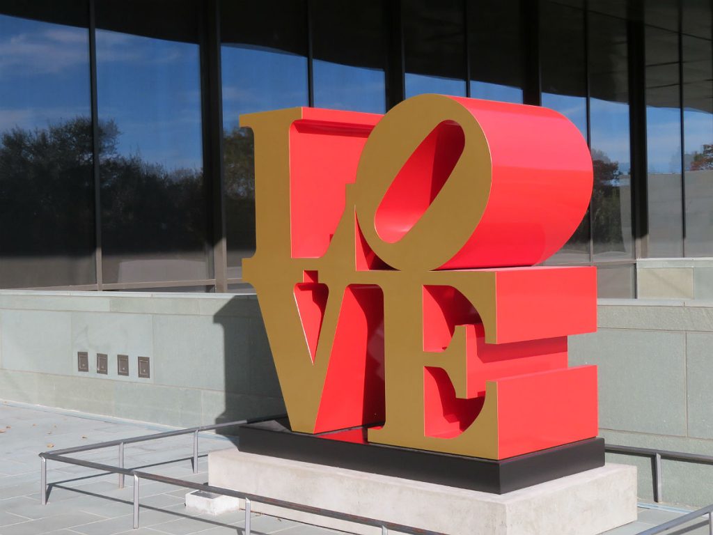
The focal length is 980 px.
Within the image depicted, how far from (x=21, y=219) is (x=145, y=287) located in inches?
86.5

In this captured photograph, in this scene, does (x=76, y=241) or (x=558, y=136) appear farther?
(x=76, y=241)

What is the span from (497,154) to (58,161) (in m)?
10.2

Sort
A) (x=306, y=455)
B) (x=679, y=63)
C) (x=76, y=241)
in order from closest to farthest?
(x=306, y=455)
(x=76, y=241)
(x=679, y=63)

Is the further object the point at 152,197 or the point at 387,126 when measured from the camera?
the point at 152,197

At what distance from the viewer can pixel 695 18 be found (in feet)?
73.8

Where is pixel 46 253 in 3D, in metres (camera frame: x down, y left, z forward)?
(-0.22, 4.83, 15.23)

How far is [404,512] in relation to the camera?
284 inches

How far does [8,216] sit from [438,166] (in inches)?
363

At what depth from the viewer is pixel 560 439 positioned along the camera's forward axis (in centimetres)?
758

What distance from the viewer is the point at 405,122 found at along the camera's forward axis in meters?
7.55

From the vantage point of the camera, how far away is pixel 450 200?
7219mm

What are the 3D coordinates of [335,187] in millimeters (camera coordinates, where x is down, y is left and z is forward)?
(-712, 190, 8711)

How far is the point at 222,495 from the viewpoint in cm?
829

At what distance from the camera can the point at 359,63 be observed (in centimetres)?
1892

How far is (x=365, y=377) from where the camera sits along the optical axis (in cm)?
850

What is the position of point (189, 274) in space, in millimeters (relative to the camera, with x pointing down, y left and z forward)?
(112, 2824, 16453)

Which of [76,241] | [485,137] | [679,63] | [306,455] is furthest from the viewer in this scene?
[679,63]

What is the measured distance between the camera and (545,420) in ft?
24.5

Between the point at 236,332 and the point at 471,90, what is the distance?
37.7 feet

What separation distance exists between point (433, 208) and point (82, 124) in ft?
32.2

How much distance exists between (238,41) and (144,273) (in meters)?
4.47
